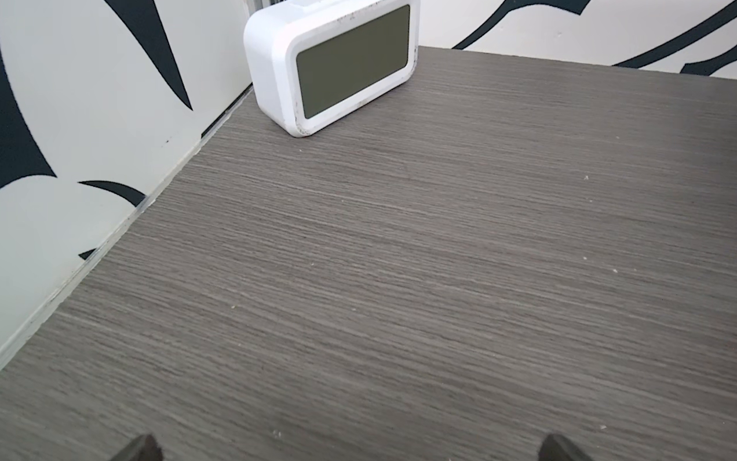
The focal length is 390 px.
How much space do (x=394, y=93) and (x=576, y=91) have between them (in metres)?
0.152

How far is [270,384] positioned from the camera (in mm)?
176

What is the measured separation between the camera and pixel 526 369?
18.1 cm

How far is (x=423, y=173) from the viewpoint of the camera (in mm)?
274

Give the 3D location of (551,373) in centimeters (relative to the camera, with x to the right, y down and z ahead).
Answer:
(8.2, 6.0, 18.0)

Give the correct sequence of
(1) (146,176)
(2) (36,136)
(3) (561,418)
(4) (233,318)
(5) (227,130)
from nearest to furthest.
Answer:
(3) (561,418) → (4) (233,318) → (2) (36,136) → (5) (227,130) → (1) (146,176)

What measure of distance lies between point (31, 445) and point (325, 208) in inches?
7.19

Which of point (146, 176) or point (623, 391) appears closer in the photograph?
point (623, 391)

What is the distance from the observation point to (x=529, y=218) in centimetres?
24.5

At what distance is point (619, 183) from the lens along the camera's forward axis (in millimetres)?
265

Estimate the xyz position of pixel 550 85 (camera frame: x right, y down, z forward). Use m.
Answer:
(0.155, -0.116, 0.348)

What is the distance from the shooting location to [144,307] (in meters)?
0.203

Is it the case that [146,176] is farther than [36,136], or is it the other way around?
[146,176]

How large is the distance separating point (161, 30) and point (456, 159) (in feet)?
0.882

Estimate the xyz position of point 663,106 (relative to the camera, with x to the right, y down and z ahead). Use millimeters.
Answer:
(231, -91, 323)

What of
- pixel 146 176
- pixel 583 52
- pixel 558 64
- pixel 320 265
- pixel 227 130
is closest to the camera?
pixel 320 265

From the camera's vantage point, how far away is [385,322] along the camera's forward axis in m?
0.197

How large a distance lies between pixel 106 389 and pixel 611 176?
0.317 m

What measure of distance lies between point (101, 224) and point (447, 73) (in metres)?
0.323

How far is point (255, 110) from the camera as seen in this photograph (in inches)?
12.97

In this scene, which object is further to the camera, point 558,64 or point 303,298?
point 558,64

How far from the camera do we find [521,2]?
0.387m
